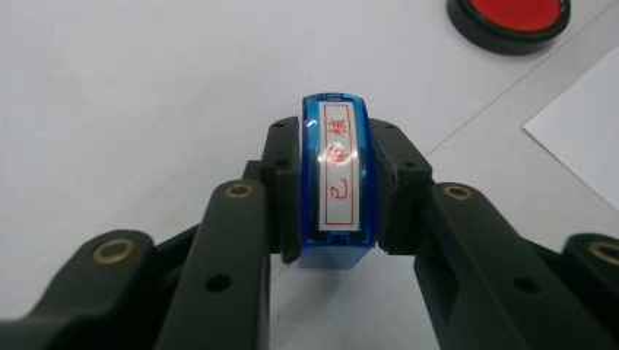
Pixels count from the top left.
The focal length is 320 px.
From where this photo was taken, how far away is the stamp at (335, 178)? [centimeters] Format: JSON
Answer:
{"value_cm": 9.7}
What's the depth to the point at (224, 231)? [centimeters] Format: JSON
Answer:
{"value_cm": 6.5}
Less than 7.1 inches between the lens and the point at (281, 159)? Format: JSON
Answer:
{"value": true}
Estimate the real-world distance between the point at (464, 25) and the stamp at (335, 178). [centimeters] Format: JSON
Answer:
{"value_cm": 15.1}
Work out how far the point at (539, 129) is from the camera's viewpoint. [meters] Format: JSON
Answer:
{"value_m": 0.168}
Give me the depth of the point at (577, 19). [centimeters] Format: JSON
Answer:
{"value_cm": 19.9}
